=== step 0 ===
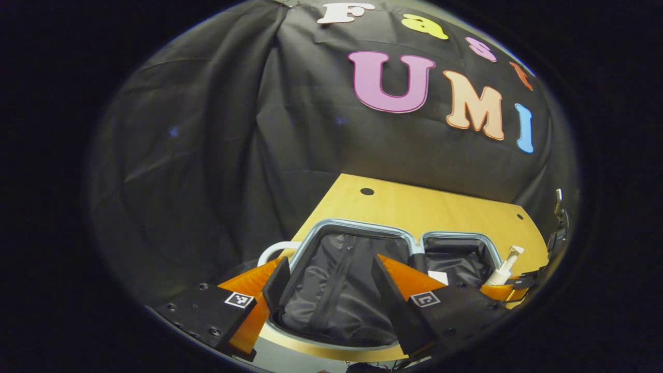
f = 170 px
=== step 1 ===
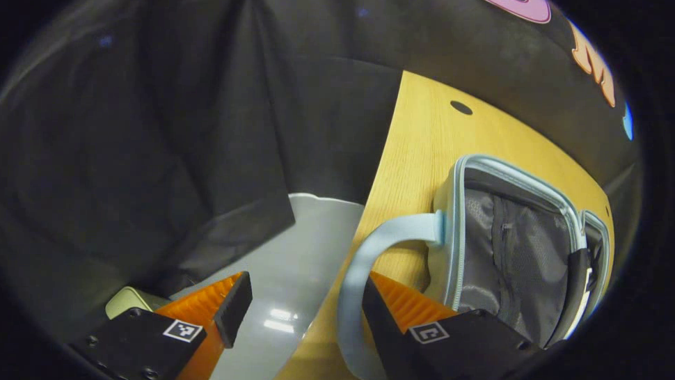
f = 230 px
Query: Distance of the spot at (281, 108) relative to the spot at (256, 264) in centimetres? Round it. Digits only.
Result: 63
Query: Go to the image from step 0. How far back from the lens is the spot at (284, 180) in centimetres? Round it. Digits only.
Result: 80
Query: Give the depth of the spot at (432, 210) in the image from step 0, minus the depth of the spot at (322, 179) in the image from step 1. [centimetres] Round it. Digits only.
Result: -39
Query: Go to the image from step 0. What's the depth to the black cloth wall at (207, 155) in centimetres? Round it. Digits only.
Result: 46
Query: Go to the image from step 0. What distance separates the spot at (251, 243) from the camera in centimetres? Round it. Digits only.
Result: 77
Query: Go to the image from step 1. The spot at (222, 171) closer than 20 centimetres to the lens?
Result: nope
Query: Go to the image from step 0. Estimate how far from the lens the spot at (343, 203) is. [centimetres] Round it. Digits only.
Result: 55
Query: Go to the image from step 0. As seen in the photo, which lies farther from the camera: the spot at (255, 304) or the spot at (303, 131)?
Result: spot at (303, 131)
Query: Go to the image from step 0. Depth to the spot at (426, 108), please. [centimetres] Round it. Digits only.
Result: 47
